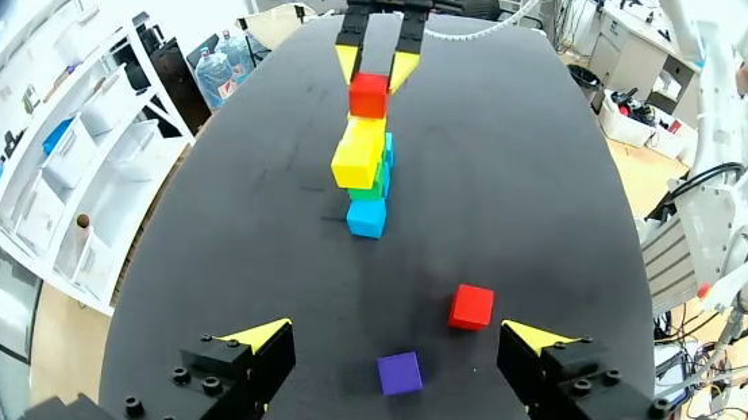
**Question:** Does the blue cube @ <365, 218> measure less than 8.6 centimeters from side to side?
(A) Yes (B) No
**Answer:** (A)

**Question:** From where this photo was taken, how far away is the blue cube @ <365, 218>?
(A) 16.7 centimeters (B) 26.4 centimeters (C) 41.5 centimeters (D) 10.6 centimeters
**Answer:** (B)

